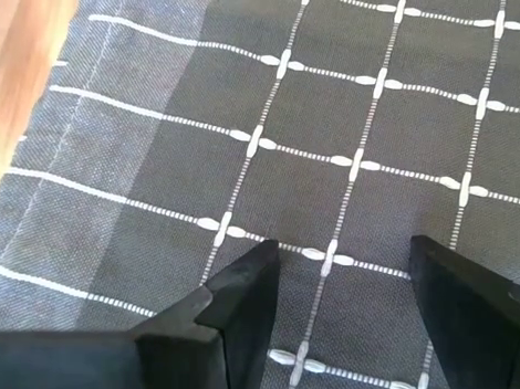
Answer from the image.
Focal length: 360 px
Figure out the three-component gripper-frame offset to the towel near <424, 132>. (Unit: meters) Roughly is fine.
Approximately 0.03 meters right, 0.03 meters up and 0.02 meters forward.
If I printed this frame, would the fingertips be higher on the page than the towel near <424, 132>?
No.
